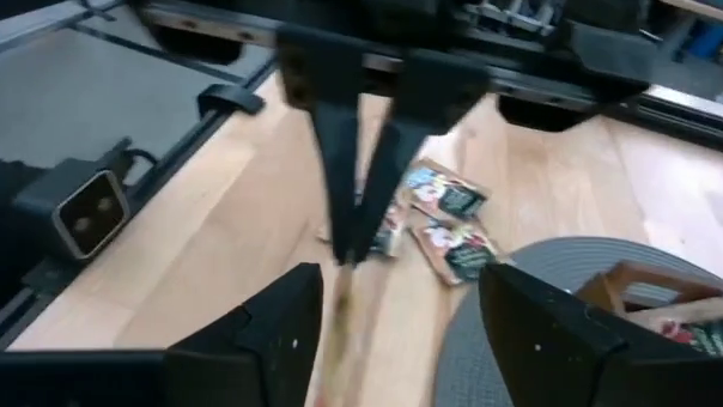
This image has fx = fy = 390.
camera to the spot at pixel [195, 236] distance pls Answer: 10.7 inches
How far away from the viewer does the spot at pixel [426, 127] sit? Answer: 5.2 inches
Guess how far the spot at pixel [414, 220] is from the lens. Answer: 12.6 inches
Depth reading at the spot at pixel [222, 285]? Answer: 9.8 inches
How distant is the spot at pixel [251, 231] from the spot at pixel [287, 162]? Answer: 3.3 inches
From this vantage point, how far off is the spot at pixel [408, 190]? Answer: 13.3 inches
